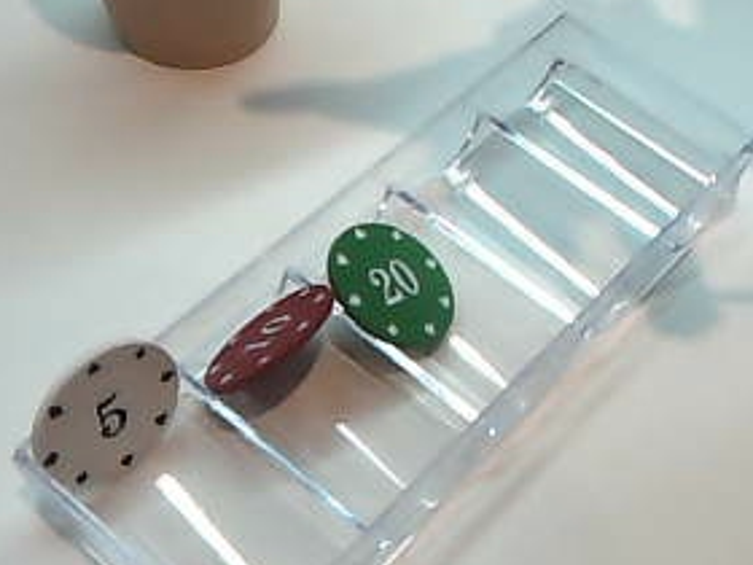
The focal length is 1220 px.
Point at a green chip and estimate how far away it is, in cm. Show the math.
Pixel: (385, 275)
Edge pixels: (331, 245), (450, 324)
Apparent size = √((450 − 331)² + (324 − 245)²) = 143 px
True size ≈ 3.8 cm
Distance = focal length × true size ÷ apparent size = 1220 × 3.8 ÷ 143 = 32.4 cm
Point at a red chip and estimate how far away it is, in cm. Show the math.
Pixel: (278, 329)
Edge pixels: (205, 381), (333, 296)
Apparent size = √((333 − 205)² + (381 − 296)²) = 154 px
True size ≈ 3.7 cm
Distance = focal length × true size ÷ apparent size = 1220 × 3.7 ÷ 154 = 29.3 cm
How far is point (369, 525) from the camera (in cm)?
29.9
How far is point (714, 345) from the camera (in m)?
0.344
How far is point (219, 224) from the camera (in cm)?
35.0
